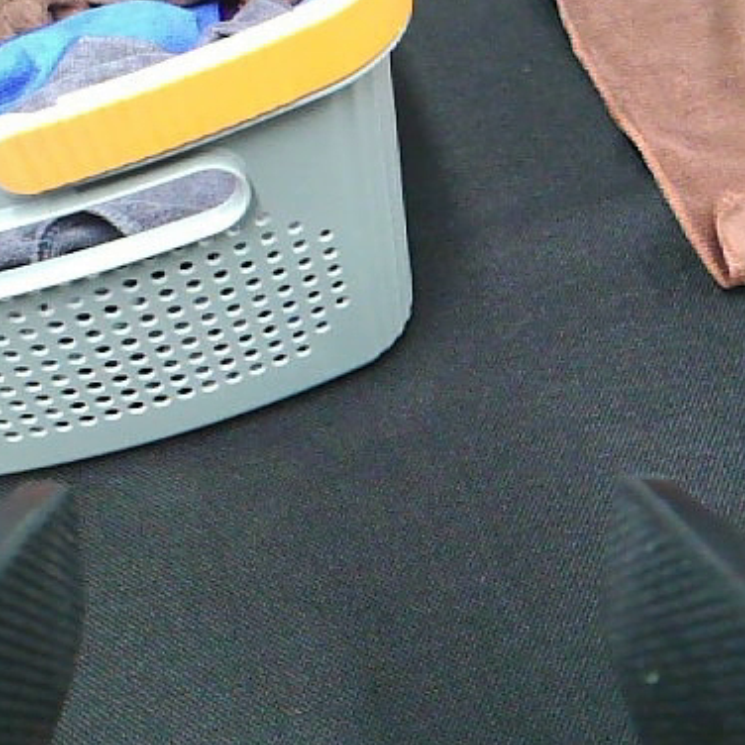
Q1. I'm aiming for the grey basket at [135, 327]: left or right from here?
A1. Left.

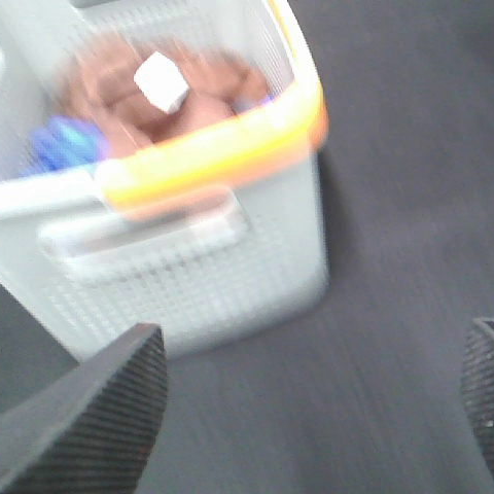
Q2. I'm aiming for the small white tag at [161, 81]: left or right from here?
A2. Left.

